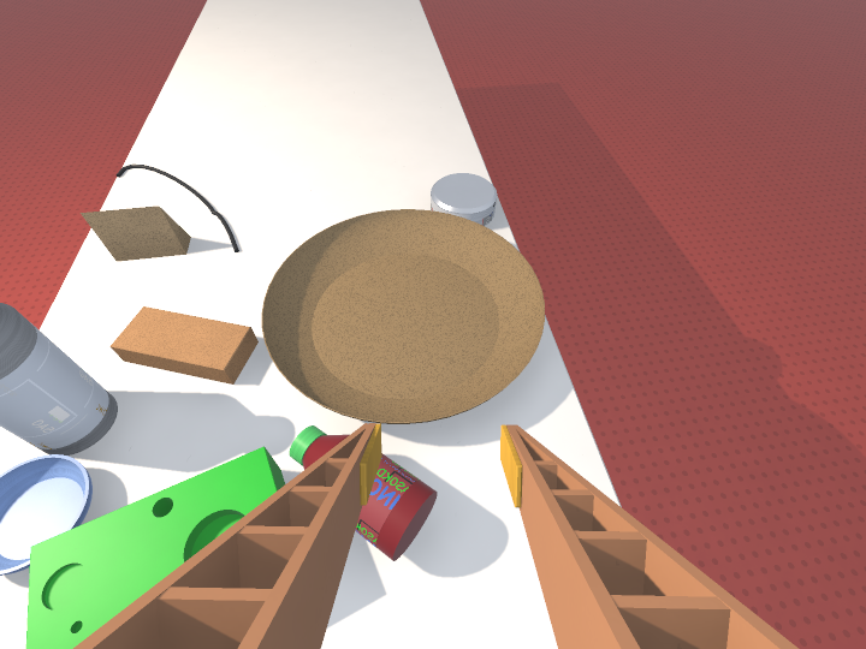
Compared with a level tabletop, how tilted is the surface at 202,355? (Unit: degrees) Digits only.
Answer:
0
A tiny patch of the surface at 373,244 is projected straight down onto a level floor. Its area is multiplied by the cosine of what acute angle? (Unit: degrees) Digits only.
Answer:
31
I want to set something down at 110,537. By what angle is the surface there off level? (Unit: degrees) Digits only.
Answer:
0
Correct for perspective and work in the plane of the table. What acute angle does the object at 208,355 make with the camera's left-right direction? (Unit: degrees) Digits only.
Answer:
13
